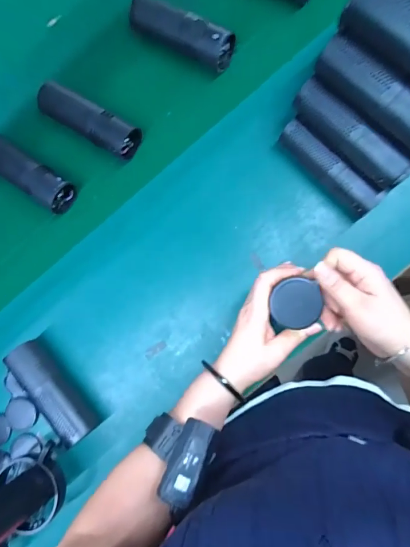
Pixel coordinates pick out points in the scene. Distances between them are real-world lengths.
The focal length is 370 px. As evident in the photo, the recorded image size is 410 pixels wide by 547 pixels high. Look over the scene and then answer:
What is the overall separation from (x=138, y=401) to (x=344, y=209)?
0.419 m

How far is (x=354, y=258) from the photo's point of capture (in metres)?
0.366

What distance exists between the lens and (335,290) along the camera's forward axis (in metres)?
0.360

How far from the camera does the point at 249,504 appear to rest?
0.197 m

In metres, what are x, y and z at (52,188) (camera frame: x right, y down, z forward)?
(-0.231, -0.129, 0.552)

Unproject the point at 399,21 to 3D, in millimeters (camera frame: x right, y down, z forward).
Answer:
(187, -242, 357)

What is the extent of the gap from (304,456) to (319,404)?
131mm

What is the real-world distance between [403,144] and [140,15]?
16.46 inches

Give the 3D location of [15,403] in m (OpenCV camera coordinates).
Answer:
(-0.299, 0.205, 0.572)

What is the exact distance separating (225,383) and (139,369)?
22.9 cm

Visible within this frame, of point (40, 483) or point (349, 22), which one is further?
point (40, 483)

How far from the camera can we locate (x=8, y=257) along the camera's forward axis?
0.713 metres

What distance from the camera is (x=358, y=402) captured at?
1.329 ft

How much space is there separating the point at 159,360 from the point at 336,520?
401 millimetres

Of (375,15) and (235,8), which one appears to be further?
(235,8)

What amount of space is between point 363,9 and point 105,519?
546mm

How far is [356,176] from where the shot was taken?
483 millimetres

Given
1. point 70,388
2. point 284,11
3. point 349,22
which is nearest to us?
point 349,22

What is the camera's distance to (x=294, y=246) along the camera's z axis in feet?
1.766

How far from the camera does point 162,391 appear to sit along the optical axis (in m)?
0.541

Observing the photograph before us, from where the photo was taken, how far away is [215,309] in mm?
552

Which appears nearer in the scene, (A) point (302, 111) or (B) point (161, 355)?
(A) point (302, 111)

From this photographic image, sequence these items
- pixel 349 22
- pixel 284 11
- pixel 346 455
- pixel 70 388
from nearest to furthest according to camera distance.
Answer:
pixel 346 455 → pixel 349 22 → pixel 70 388 → pixel 284 11
